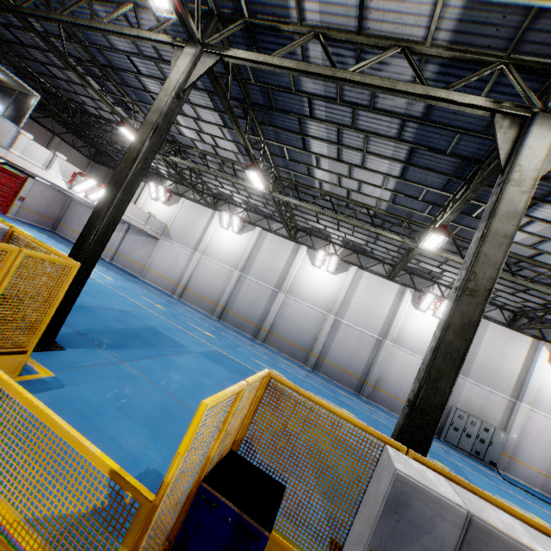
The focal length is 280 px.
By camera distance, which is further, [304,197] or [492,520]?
[304,197]

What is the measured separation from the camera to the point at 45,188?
82.9 ft

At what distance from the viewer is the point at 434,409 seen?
13.6ft

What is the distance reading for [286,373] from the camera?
1491cm

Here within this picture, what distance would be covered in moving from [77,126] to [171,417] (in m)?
21.1

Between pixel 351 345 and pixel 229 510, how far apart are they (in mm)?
17466

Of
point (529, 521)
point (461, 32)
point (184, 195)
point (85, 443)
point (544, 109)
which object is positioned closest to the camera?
point (85, 443)

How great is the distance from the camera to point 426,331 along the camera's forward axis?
1816 cm

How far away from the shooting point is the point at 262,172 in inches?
489

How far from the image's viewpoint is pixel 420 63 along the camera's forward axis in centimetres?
590

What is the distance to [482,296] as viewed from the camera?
432 centimetres

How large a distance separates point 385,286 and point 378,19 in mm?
15968

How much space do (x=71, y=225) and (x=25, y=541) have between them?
30892 millimetres

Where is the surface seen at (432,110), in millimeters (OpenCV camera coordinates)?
(3936, -4131, 6902)

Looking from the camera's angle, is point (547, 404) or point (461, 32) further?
point (547, 404)

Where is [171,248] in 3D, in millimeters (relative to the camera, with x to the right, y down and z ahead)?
(-8926, -2333, 23703)

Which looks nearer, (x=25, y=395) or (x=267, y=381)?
(x=25, y=395)

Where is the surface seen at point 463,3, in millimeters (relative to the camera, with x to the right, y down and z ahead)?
(3233, -4683, 4734)

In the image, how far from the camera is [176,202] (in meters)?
24.8

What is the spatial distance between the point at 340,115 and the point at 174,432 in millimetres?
9445

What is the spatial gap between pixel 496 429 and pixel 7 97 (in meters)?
39.7

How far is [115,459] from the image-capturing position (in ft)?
13.7

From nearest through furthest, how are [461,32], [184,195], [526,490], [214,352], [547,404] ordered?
[461,32], [214,352], [526,490], [547,404], [184,195]
